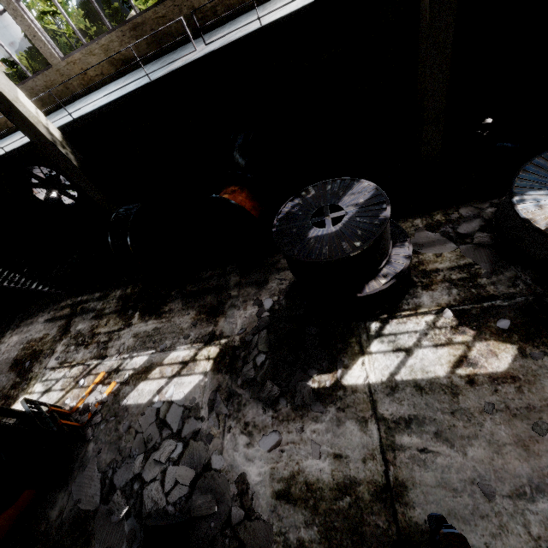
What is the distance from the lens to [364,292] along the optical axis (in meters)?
4.77

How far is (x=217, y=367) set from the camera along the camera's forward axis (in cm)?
594

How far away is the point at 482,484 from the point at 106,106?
33.4 ft

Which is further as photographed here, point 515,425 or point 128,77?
point 128,77

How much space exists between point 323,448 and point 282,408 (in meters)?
0.93

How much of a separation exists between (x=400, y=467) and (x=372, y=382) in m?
1.20

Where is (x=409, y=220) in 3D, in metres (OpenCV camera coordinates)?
(3.20, -1.26, 6.46)

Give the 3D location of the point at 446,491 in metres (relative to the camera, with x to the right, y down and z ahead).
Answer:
(2.29, 2.89, 3.63)

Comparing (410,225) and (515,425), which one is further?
(410,225)

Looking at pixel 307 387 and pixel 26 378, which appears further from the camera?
pixel 26 378

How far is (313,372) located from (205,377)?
237 cm

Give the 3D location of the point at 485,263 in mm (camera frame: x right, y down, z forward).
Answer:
(4029, -204, 5230)

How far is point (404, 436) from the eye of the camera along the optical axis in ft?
13.5

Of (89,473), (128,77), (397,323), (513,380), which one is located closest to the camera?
(513,380)

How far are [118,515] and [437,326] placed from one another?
6558mm

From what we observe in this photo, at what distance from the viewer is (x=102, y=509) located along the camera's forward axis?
16.6 ft

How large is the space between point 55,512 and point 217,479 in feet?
11.6

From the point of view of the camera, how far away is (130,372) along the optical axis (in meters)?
6.73

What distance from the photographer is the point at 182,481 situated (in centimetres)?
463

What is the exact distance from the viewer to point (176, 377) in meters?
6.17

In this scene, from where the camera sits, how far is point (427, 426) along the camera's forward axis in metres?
4.09

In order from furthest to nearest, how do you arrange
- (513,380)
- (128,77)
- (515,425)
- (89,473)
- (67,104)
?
(67,104)
(128,77)
(89,473)
(513,380)
(515,425)

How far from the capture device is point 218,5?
7.03 m
